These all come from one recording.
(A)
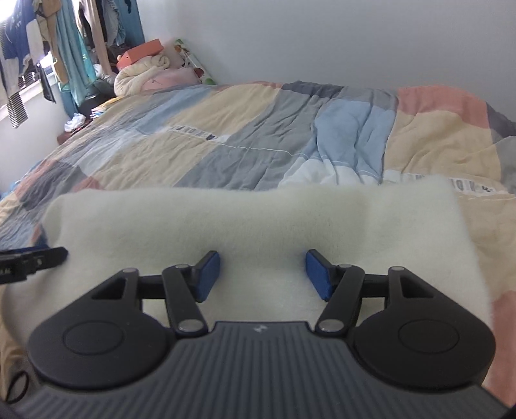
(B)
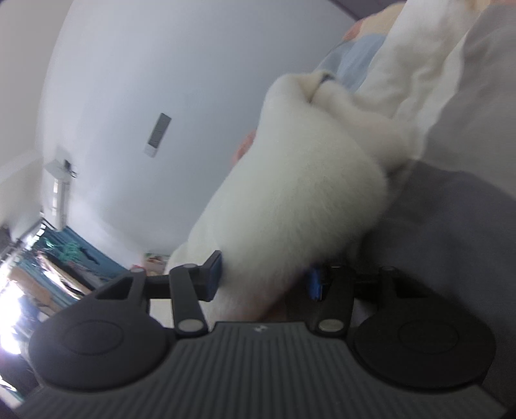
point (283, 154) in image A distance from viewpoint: 13.9 in
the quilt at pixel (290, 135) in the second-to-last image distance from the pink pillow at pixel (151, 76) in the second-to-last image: 61.5 in
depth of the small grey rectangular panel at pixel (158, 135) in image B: 60.2 in
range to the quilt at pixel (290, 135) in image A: 15.8 in
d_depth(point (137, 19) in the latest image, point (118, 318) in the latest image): 41.4 in
